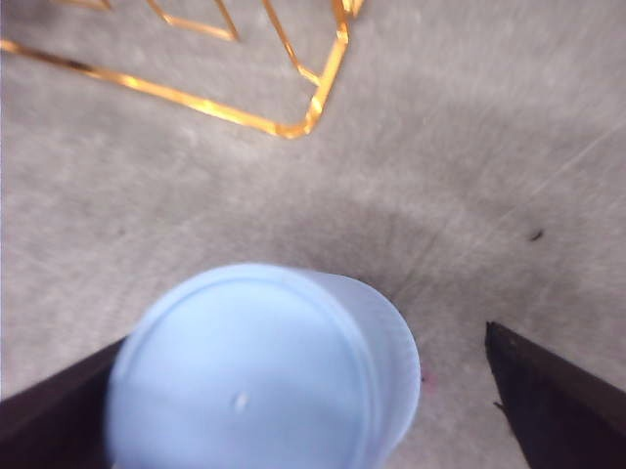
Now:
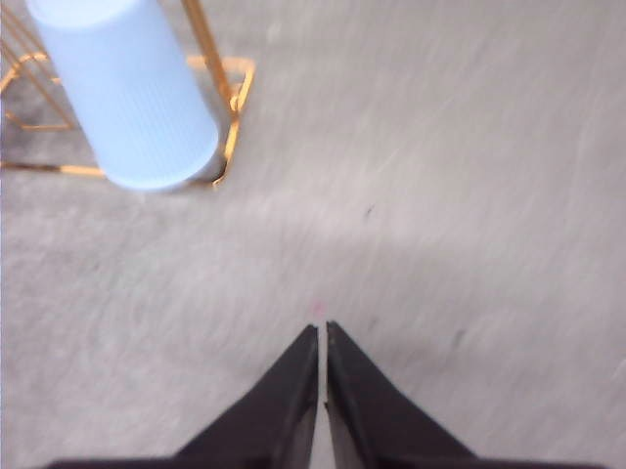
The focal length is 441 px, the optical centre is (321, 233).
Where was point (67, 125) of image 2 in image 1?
[103, 2]
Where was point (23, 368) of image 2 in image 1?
[18, 359]
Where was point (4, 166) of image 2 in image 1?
[15, 52]
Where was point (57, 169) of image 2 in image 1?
[85, 69]
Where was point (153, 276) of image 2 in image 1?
[194, 264]
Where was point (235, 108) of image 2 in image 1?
[348, 11]
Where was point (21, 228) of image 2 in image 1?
[32, 151]
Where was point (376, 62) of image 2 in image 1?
out of view
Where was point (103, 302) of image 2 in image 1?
[124, 289]
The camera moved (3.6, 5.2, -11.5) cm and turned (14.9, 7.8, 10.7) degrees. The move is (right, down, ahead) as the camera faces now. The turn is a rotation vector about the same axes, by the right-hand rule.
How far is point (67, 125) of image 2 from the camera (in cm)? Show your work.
Same point in image 1: (103, 2)
Lens distortion: small
Corrected for the turn = (103, 2) rotated by (-14.9, -7.8, -10.7) degrees = (16, 168)
Disparity in x = 16 - 67 = -51 px
Pixels from centre = 16 - 321 = -305 px
Depth = (focal length * move right - pixels from centre * move ahead) / disparity = (441 * 3.6 - (-305) * (-11.5)) / (-51) = (1587.6 - 3507.5) / (-51) = -1919.9 / (-51) = 37.6 cm
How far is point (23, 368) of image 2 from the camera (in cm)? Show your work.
Same point in image 1: (18, 359)
Lens distortion: small
Corrected for the turn = (18, 359) rotated by (-14.9, -7.8, -10.7) degrees = (-87, 602)
Disparity in y = 602 - 368 = 234 px
Pixels from centre = 602 - 233 = 369 px
Depth = (focal length * move down - pixels from centre * move ahead) / disparity = (441 * 5.2 - 369 * (-11.5)) / 234 = (2293.2 - (-4243.5)) / 234 = 6536.7 / 234 = 27.9 cm
